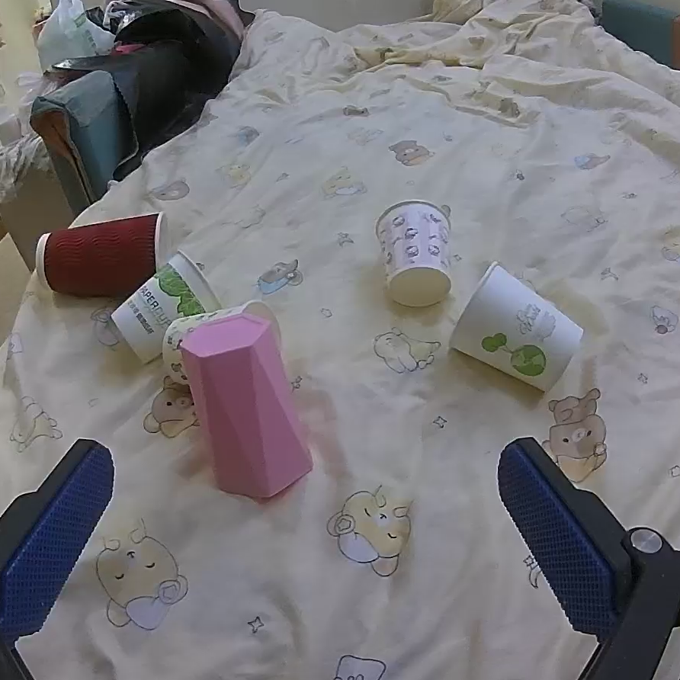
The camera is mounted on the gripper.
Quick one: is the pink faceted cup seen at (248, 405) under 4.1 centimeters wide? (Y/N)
N
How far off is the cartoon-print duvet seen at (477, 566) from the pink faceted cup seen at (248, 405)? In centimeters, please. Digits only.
15.2
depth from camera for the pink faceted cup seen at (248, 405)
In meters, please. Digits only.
0.246
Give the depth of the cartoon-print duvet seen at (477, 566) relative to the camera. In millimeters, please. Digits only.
211
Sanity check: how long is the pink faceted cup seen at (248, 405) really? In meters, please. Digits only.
0.115
